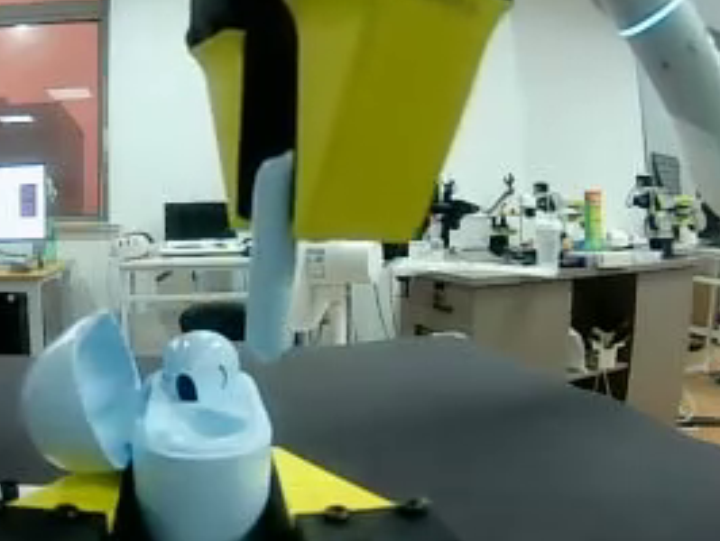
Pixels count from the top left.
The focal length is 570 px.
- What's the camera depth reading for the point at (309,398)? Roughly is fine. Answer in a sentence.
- Relative to the camera, the point at (309,398) sits at a depth of 502mm.
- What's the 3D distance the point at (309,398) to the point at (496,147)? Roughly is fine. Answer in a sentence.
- The distance from the point at (309,398) to the point at (496,147) is 2810mm.
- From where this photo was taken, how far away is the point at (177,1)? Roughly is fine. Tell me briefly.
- The camera is separated from the point at (177,1) by 2571mm.
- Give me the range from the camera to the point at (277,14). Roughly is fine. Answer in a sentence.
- The image puts the point at (277,14) at a depth of 93mm.
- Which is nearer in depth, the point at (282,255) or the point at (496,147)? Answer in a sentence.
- Looking at the point at (282,255) and the point at (496,147), what sits nearer the lens is the point at (282,255).
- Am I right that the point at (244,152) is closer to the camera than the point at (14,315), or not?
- yes
